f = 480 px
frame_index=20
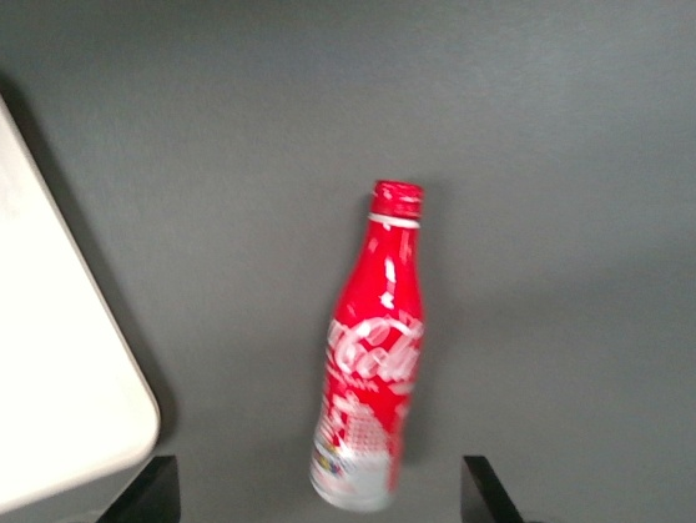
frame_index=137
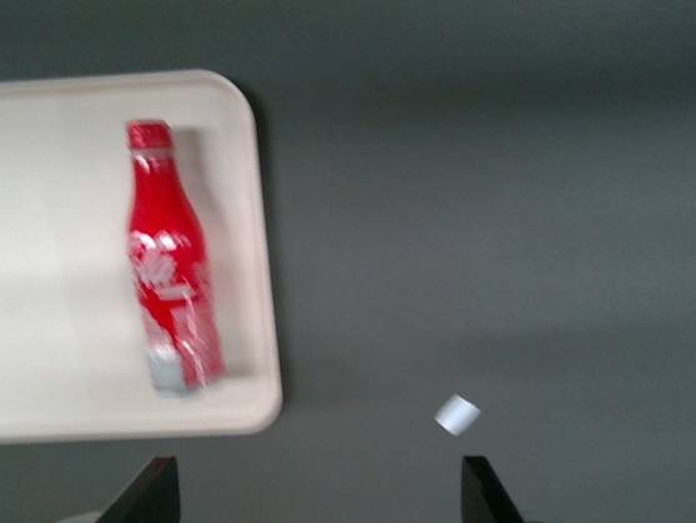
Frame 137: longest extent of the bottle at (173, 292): 7 inches
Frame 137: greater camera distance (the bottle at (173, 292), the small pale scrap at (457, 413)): The small pale scrap
